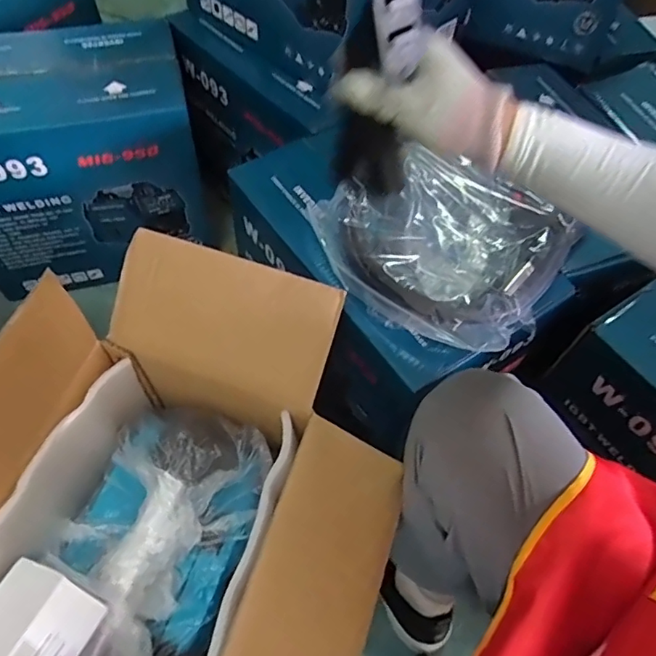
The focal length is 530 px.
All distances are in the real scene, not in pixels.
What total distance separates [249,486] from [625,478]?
354 mm

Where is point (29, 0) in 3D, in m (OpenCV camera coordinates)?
(-0.542, -0.594, 0.969)

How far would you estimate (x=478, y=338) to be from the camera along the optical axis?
1.781ft

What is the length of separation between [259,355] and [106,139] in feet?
1.570

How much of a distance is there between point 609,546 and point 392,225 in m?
0.378

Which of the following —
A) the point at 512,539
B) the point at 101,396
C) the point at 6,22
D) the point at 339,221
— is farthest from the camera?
the point at 6,22

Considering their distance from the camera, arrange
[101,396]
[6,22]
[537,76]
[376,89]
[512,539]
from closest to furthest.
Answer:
[376,89] → [512,539] → [101,396] → [537,76] → [6,22]

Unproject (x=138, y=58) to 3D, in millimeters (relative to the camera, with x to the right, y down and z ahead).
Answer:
(-297, -423, 837)

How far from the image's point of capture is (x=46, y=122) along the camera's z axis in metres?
0.756

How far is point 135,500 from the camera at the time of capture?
0.578 meters

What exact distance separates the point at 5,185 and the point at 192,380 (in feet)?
1.612

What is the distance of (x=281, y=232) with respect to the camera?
0.659 meters

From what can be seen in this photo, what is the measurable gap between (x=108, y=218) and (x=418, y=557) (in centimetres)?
71.5

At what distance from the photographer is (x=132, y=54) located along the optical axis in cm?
84.4

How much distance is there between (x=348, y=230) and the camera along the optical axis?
0.608 m

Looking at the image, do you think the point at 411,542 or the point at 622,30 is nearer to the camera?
the point at 411,542

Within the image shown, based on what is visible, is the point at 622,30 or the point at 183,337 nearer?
the point at 183,337

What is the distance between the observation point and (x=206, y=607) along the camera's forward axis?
52.1cm

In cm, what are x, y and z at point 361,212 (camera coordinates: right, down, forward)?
(3.8, -13.3, 61.7)

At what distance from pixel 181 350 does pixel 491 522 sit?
324 millimetres

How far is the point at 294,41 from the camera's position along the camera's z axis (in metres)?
0.782

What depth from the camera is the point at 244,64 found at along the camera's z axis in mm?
852

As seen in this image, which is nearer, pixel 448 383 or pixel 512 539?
pixel 512 539
